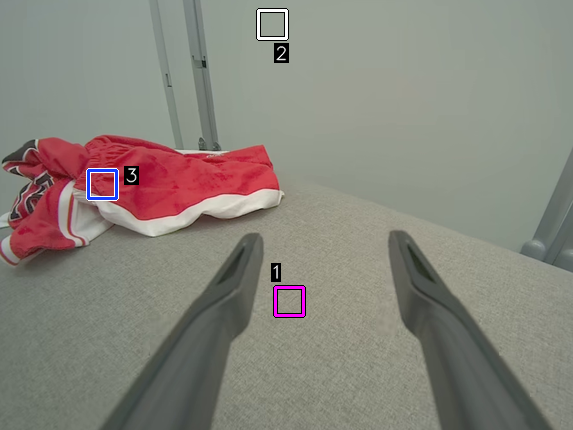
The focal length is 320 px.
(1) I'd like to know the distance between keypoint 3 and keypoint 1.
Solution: 0.248 metres.
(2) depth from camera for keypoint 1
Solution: 0.275 metres.
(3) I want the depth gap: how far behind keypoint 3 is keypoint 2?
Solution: 0.430 metres.
